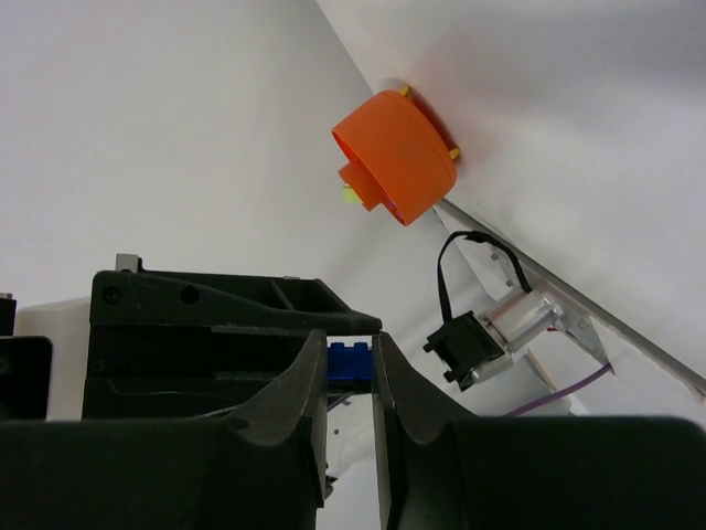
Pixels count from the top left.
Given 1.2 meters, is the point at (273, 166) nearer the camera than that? Yep
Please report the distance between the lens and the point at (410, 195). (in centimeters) Around 48.1 centimeters
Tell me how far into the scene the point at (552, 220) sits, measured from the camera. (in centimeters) Around 39.2 centimeters
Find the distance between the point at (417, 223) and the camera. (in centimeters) Around 87.7 centimeters
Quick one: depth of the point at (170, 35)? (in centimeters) Around 61.9 centimeters
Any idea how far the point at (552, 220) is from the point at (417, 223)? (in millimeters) Around 491 millimeters
